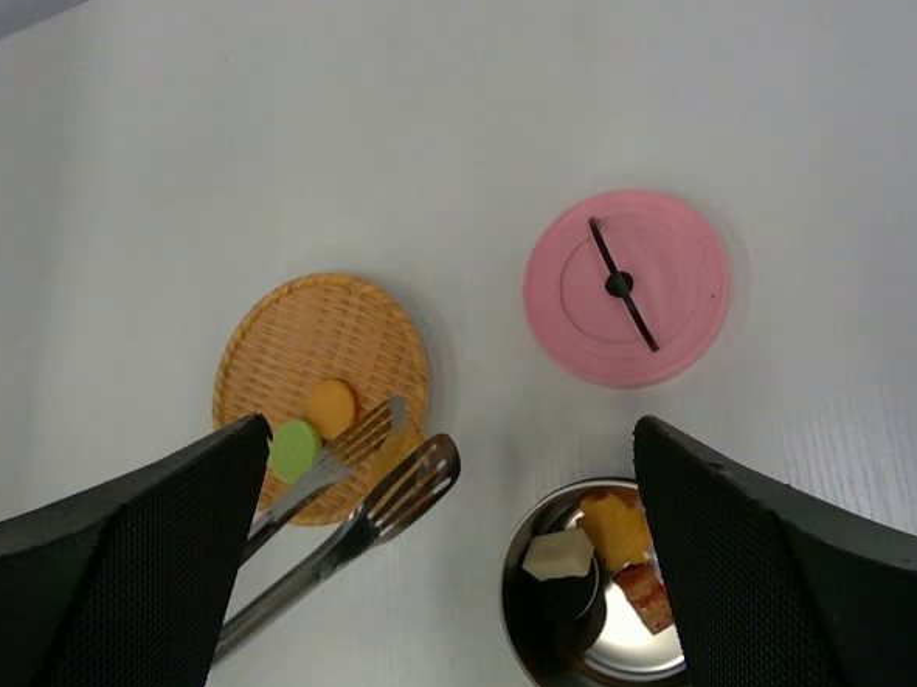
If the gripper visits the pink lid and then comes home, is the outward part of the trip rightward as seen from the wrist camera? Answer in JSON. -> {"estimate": "yes"}
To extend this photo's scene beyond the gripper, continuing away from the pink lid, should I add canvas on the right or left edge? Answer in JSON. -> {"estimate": "left"}
